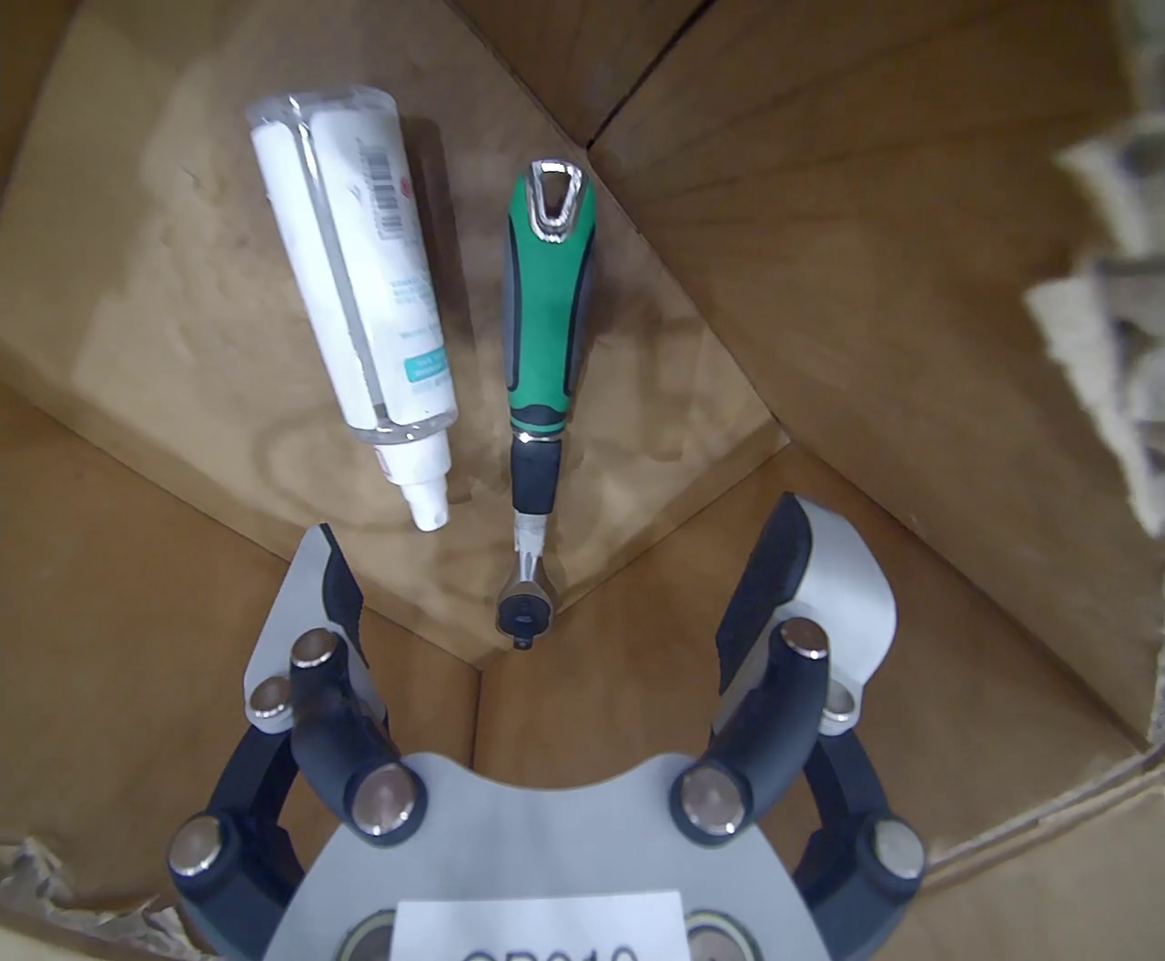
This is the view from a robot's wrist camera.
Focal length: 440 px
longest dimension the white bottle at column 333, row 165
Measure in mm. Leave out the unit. 119
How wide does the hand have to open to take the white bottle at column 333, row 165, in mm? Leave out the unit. 38
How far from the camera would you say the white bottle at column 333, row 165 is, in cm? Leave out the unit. 11.0
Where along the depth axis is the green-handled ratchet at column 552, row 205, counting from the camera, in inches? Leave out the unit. 5.2
